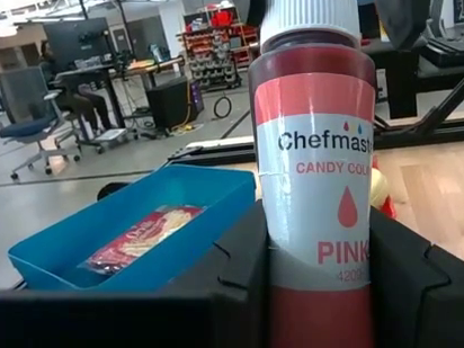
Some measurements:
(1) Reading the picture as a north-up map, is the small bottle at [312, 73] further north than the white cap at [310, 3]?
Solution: no
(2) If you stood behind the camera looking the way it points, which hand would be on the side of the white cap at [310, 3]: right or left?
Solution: right
